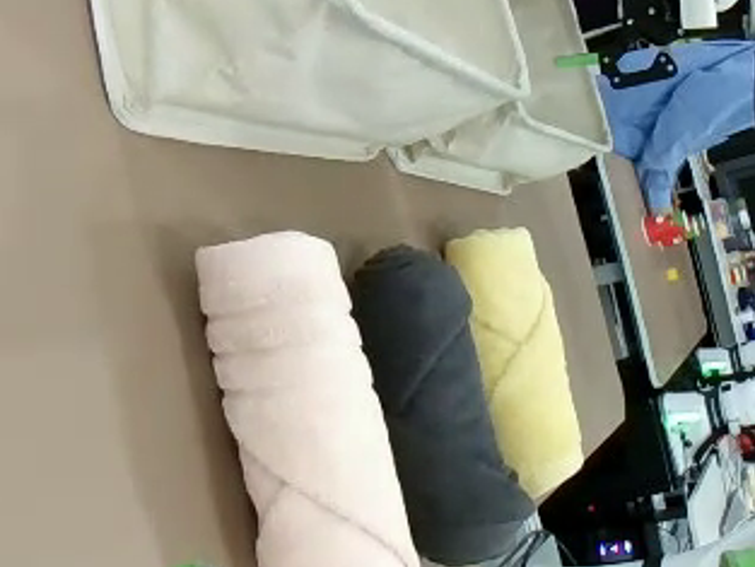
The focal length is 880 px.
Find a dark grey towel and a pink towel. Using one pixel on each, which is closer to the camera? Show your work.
Dark grey towel: pixel (469, 505), depth ≈ 53.9 cm
Pink towel: pixel (302, 408), depth ≈ 40.1 cm
Compare the depths: 40.1 < 53.9
Closer: pink towel
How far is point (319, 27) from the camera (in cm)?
37.3
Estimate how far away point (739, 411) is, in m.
2.075
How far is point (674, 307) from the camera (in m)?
2.347
